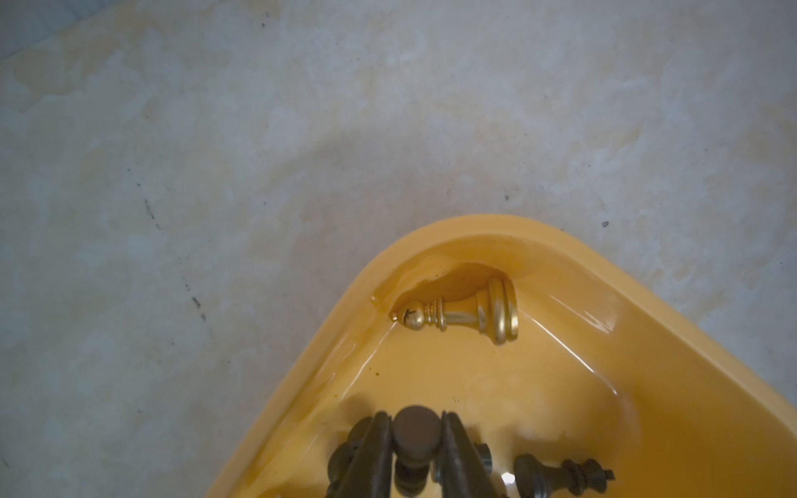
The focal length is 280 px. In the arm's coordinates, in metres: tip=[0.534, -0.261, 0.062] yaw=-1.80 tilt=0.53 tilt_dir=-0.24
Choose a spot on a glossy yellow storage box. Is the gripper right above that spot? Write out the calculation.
Glossy yellow storage box: at (612, 384)
Spot straight below the gripper: (405, 416)
Gap right in the picture: about 0.102 m
Gap up in the picture: about -0.005 m, after correcting for the viewing angle (in raw pixels, the point is above the landing spot)
Picture right, in the arm's axes = (cos(yaw), sin(yaw)) = (cos(-1.80), sin(-1.80)) = (-0.227, -0.974)
Picture up, in the arm's axes = (-sin(yaw), cos(yaw)) = (0.974, -0.227)
Move = gap right * picture right + gap up * picture up = 0.102 * (-0.227, -0.974) + (-0.005) * (0.974, -0.227) = (-0.028, -0.098) m
New position = tip + move = (0.534, -0.261) + (-0.028, -0.098) = (0.506, -0.359) m
Length of the move = sqrt((-0.028)^2 + (-0.098)^2) = 0.102 m
Lined up (within 0.02 m)? 0.102 >= 0.02, so no
